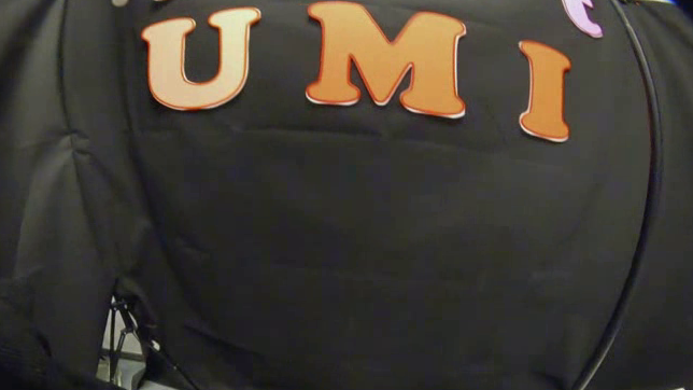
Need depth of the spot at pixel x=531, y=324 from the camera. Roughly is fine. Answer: 90cm
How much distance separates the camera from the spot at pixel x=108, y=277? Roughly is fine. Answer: 86cm
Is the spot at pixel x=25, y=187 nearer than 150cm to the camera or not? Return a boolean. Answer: true
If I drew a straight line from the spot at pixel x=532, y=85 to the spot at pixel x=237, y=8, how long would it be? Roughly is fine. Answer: 80cm
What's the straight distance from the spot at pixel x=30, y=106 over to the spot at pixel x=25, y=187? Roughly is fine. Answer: 26cm
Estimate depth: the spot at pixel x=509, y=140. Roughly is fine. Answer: 82cm
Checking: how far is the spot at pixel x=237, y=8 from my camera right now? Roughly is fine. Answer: 77cm
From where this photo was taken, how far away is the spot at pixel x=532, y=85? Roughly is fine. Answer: 81cm
